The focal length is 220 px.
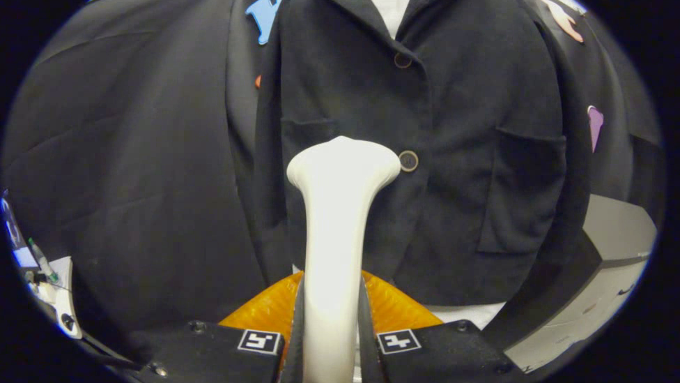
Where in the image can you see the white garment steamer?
(339, 208)

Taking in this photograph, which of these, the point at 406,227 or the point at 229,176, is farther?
the point at 229,176

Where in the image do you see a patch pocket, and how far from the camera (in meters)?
(523, 191), 0.181 meters

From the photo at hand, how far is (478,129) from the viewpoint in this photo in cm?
19.0

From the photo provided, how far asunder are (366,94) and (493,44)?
0.18 metres

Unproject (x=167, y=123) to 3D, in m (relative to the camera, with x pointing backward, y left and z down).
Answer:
(-0.567, 0.596, -0.264)

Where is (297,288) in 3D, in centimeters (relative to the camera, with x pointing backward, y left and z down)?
(-11.9, 2.5, 6.5)

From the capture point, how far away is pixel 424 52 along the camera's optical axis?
0.19 m

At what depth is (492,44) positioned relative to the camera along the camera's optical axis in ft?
0.50

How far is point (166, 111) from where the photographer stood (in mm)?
548

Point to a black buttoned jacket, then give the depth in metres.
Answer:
(440, 110), 0.204 metres

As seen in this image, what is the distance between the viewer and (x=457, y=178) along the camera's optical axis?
21.2 centimetres

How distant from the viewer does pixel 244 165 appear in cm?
86.0

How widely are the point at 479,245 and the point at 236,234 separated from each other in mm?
986

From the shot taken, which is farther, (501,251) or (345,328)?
(501,251)

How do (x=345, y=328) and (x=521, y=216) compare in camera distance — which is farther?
(x=521, y=216)

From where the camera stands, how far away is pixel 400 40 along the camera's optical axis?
0.20 m

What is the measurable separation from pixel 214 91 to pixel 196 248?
0.77 m

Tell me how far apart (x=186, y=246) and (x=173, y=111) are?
2.076 ft

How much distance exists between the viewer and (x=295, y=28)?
0.764 feet
